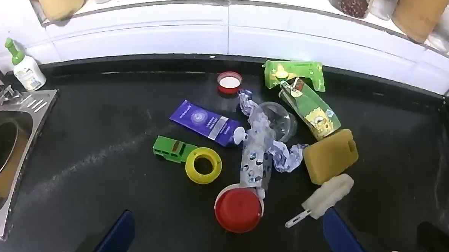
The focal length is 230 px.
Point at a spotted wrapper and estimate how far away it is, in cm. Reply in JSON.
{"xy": [255, 160], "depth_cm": 37.4}
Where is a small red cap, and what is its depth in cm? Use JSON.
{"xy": [229, 82], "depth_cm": 46.9}
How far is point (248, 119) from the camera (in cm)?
42.2
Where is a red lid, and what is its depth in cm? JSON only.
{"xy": [238, 209], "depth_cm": 31.1}
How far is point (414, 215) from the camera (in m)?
0.338
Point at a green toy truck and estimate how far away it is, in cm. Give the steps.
Position in the image: (171, 149)
Edges: (153, 144), (189, 155)
Span in pixels = sqrt((189 - 153)^2 + (155 - 144)^2) = 38 px
Real span ≈ 6.5 cm
Distance = focal length * real span / span in pixels = 230 * 6.5 / 38 = 39.3 cm
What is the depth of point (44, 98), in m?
0.466
